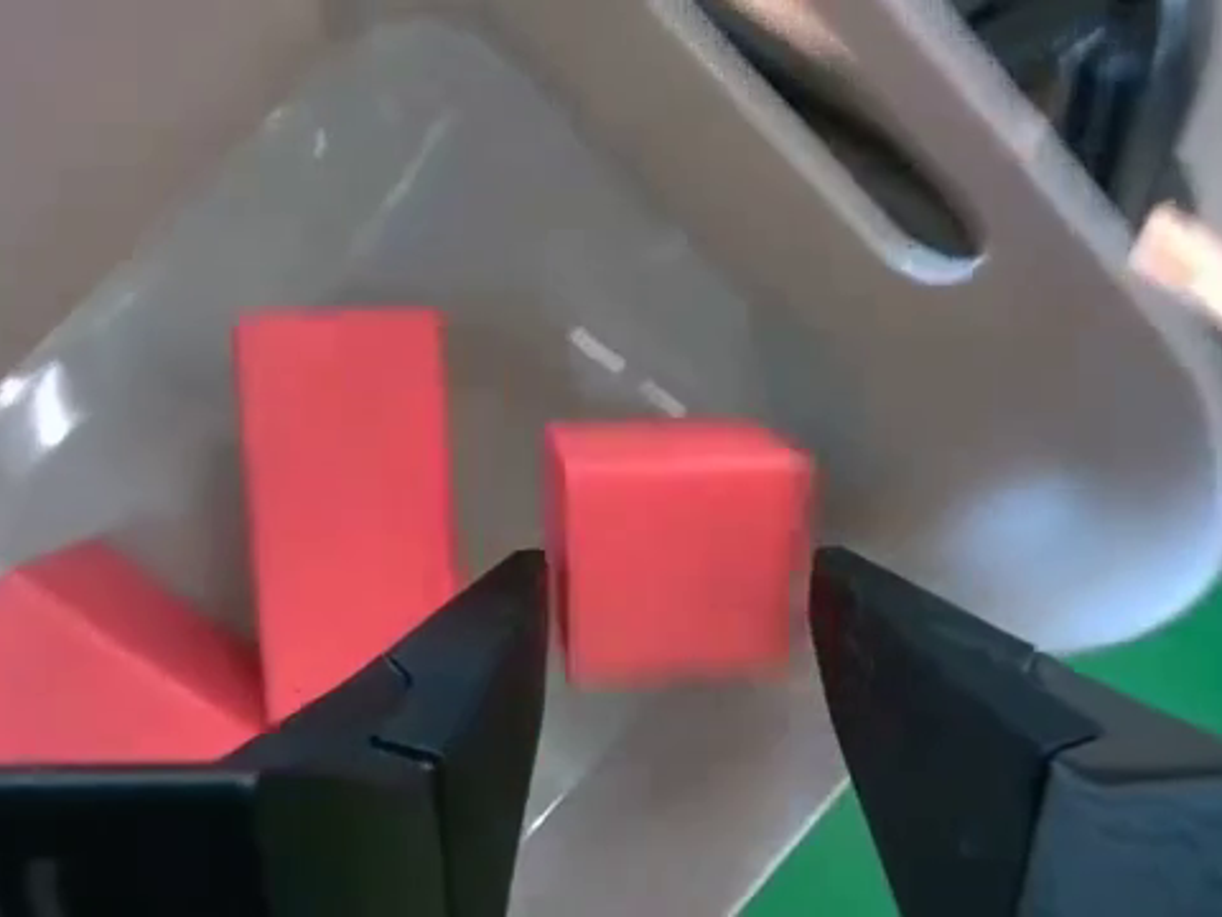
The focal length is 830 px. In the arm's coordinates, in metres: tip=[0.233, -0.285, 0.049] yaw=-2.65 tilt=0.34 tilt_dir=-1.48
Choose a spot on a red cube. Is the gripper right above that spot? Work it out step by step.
Red cube: pixel (678, 548)
Going straight down, the gripper lands at: (702, 591)
Offset right in the picture ≈ -0.005 m
Offset up in the picture ≈ 0.006 m
Picture right, in the arm's axes = (cos(yaw), sin(yaw)) = (cos(-2.65), sin(-2.65)) = (-0.882, -0.472)
Picture up, in the arm's axes = (-sin(yaw), cos(yaw)) = (0.472, -0.882)
Move = offset right · picture right + offset up · picture up = -0.005 · (-0.882, -0.472) + 0.006 · (0.472, -0.882) = (0.007, -0.003) m
New position = tip + move = (0.233, -0.285) + (0.007, -0.003) = (0.240, -0.288) m
Length of the move = √(0.007² + (-0.003)²) = 0.008 m
Lined up (within 0.02 m)? 0.008 < 0.02, so yes
